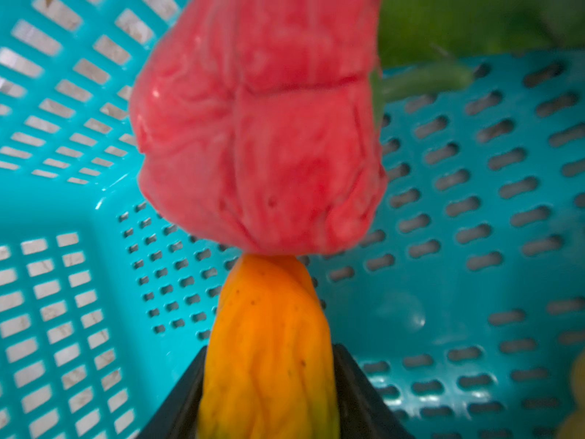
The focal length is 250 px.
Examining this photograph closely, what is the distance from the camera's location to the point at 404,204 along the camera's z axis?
0.301ft

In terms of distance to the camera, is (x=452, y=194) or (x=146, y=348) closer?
(x=452, y=194)

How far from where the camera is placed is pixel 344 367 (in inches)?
3.17

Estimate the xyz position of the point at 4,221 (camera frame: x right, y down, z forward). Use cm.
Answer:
(-13.6, 0.1, 10.5)

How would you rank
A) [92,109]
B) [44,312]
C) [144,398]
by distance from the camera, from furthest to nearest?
1. [144,398]
2. [44,312]
3. [92,109]

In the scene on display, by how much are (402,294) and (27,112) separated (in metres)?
0.14

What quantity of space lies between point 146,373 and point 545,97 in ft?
0.67

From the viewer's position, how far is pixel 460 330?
90 millimetres

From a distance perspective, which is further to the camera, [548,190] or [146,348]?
[146,348]

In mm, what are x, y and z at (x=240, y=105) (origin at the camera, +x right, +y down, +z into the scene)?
(-10, -21, 48)

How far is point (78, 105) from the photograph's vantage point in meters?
0.08

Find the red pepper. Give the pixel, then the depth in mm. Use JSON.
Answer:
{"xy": [261, 133], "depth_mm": 48}

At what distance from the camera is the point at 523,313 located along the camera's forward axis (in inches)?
3.34

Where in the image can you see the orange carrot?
[268, 315]

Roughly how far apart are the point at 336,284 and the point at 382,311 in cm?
1.9

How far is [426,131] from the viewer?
0.290 feet

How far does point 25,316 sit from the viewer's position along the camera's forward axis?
105 millimetres

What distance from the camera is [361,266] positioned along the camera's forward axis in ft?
0.32

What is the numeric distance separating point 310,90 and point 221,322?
0.196 ft
